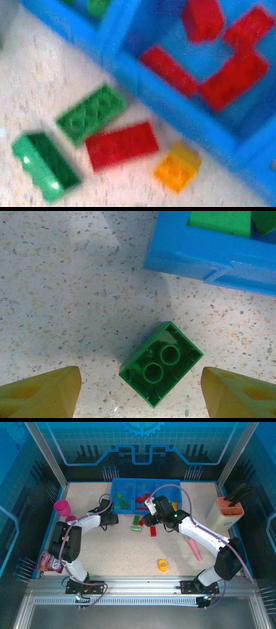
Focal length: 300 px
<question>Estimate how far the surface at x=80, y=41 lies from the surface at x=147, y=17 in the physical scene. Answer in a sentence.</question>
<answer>They're about 6.5 cm apart.</answer>
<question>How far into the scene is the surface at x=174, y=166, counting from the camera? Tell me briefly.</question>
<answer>Around 26.5 cm.</answer>
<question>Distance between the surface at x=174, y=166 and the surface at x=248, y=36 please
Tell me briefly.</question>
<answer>16.8 cm</answer>
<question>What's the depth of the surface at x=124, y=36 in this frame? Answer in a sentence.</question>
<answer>The depth is 24.8 cm.</answer>
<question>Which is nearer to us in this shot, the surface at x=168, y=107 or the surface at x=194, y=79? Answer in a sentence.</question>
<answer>That's the surface at x=168, y=107.</answer>
